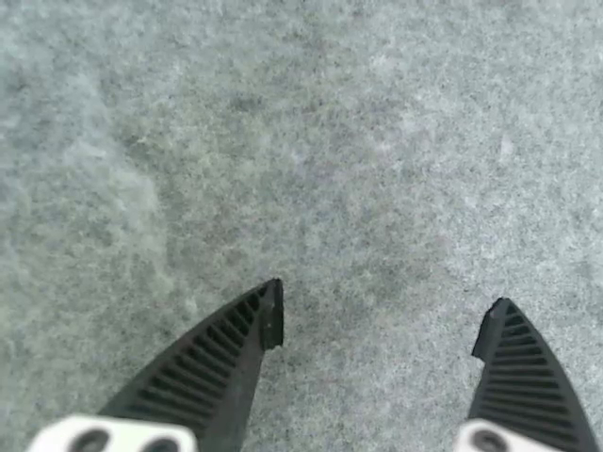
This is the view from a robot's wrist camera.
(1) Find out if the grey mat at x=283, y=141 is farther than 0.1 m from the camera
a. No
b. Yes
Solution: b. Yes
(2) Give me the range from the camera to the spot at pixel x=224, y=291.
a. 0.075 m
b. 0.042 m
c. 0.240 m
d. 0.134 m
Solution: d. 0.134 m
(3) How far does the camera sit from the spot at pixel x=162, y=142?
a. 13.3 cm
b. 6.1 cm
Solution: a. 13.3 cm
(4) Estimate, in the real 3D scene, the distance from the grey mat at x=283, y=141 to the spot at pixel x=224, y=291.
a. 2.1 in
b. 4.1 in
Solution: a. 2.1 in
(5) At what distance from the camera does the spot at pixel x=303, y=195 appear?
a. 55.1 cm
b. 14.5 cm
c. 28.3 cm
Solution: b. 14.5 cm
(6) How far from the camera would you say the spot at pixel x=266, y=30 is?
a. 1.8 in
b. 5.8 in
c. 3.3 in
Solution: b. 5.8 in
